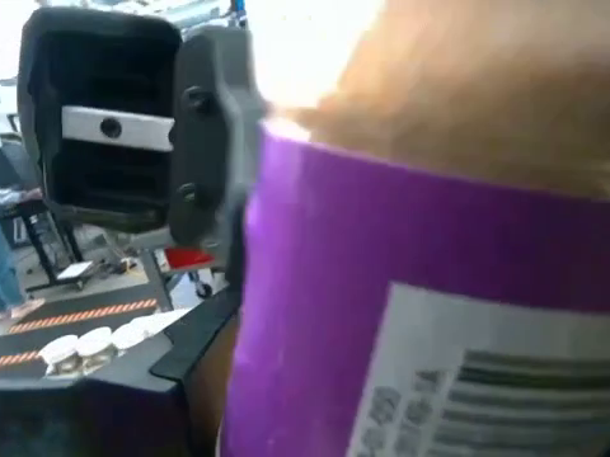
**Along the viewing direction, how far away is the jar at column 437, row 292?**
Approx. 4.6 cm.

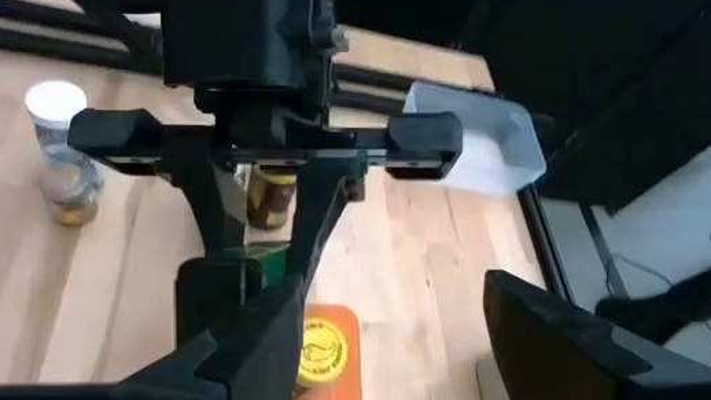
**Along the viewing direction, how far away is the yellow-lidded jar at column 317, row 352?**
Approx. 32.0 cm.

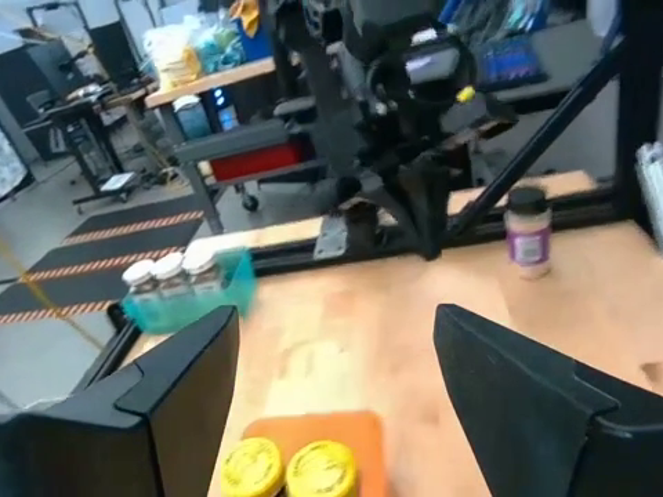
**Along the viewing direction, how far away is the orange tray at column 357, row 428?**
Approx. 37.7 cm.

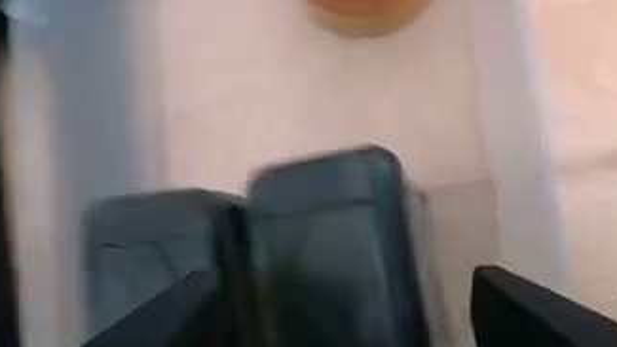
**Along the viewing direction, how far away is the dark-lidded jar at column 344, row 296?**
Approx. 10.9 cm.

